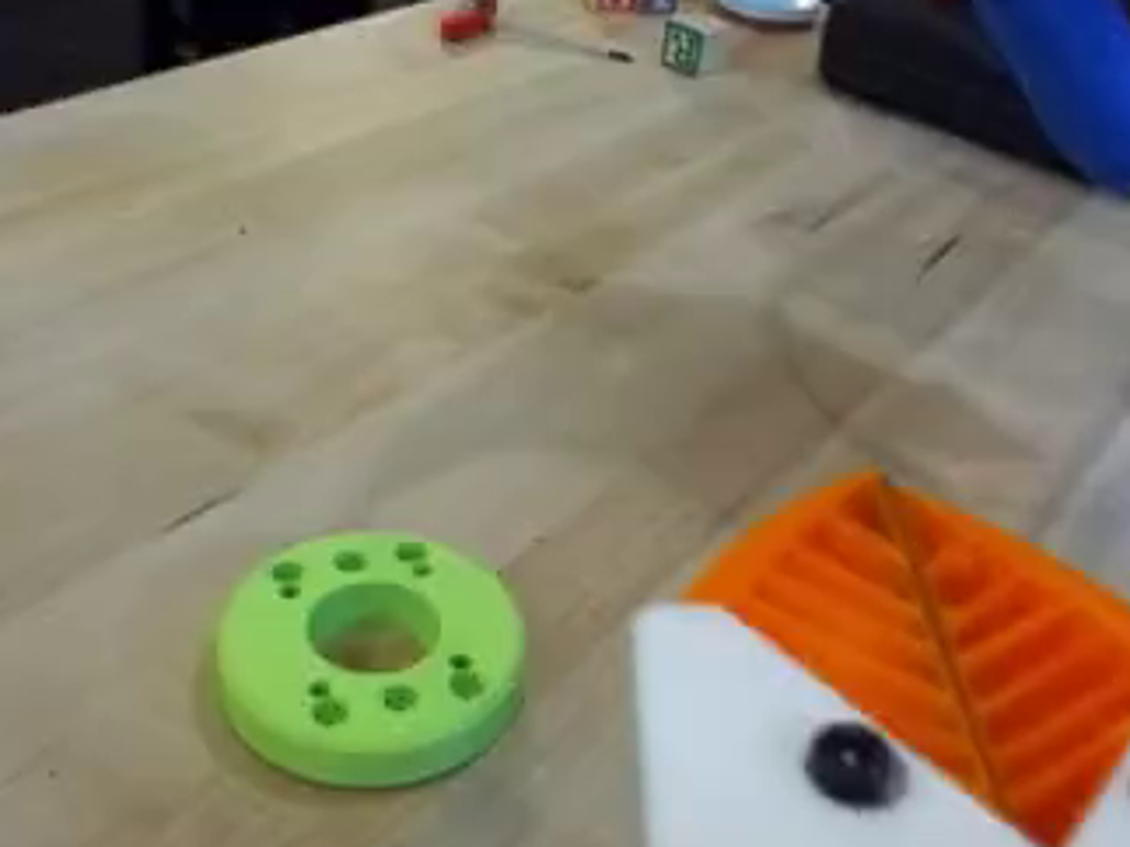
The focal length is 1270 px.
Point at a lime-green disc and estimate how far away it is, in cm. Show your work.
Pixel: (376, 631)
Endpoints: (215, 659), (523, 659)
Size in the image = 523 - 215 = 308 px
Actual size: about 8.6 cm
Distance from the camera = focal length * actual size / size in the image = 1270 * 8.6 / 308 = 35.5 cm
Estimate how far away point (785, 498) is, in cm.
47.8
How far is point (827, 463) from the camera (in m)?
0.498
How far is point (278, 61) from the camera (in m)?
0.773
